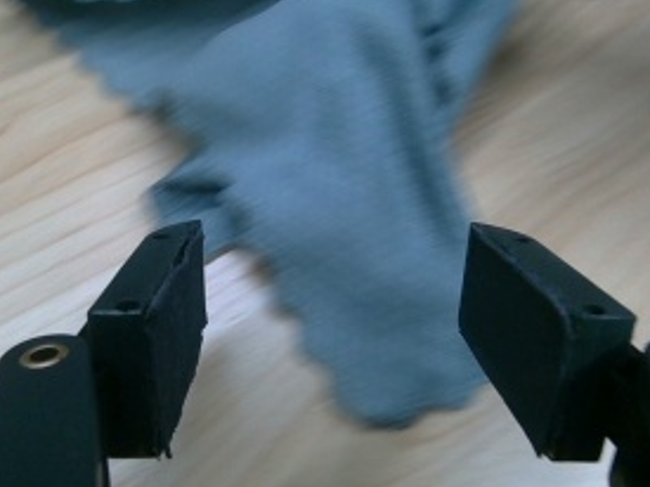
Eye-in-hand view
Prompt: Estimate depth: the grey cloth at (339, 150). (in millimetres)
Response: Approx. 144 mm.

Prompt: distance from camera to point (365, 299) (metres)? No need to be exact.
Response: Approx. 0.12 m.

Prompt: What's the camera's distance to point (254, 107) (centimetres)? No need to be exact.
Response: Approx. 14 cm.

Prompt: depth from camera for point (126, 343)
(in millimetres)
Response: Approx. 64 mm.

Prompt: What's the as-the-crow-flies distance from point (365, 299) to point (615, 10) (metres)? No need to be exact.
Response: Approx. 0.16 m.

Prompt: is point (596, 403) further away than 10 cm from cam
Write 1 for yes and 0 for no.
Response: 0

